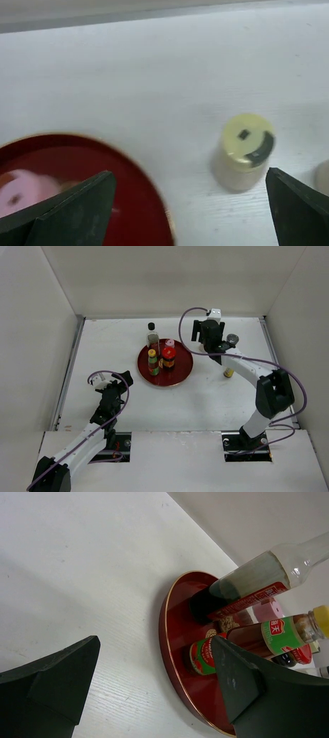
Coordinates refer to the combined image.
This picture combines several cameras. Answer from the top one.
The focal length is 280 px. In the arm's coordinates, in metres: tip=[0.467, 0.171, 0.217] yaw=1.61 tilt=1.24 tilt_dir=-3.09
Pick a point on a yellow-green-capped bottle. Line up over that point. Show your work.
Yellow-green-capped bottle: at (244, 152)
Spot straight below the gripper: (206, 215)
Error right in the picture ≈ 0.038 m
Error up in the picture ≈ 0.041 m
Picture right, in the arm's axes = (cos(yaw), sin(yaw)) = (cos(1.61), sin(1.61)) = (-0.039, 0.999)
Picture up, in the arm's axes = (-sin(yaw), cos(yaw)) = (-0.999, -0.039)
Move = error right · picture right + error up · picture up = 0.038 · (-0.039, 0.999) + 0.041 · (-0.999, -0.039) = (-0.042, 0.036) m
New position = tip + move = (0.467, 0.171) + (-0.042, 0.036) = (0.425, 0.207) m
Length of the move = √((-0.042)² + 0.036²) = 0.055 m
Lined up to begin with (within 0.02 m)? 0.055 ≥ 0.02, so no
